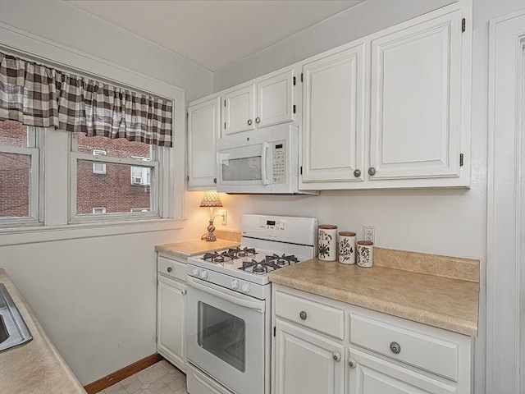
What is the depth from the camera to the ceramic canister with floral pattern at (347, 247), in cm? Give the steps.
Edges: (347, 231), (346, 264)
Real size parallel to the image plane ≈ 21.0 cm
Size in the image = √((347 - 346)² + (264 - 231)²) = 33 px
Focal length ≈ 280 px
Depth = focal length × real size / size in the image = 280 × 21.0 / 33 = 178.2 cm
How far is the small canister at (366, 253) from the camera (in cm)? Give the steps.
Edges: (365, 240), (364, 267)
Real size parallel to the image plane ≈ 16.7 cm
Size in the image = √((365 - 364)² + (267 - 240)²) = 27 px
Depth = focal length × real size / size in the image = 280 × 16.7 / 27 = 173.2 cm
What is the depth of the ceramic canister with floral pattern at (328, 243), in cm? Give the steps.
Edges: (327, 224), (327, 261)
Real size parallel to the image plane ≈ 24.3 cm
Size in the image = 261 - 224 = 37 px
Depth = focal length × real size / size in the image = 280 × 24.3 / 37 = 183.9 cm
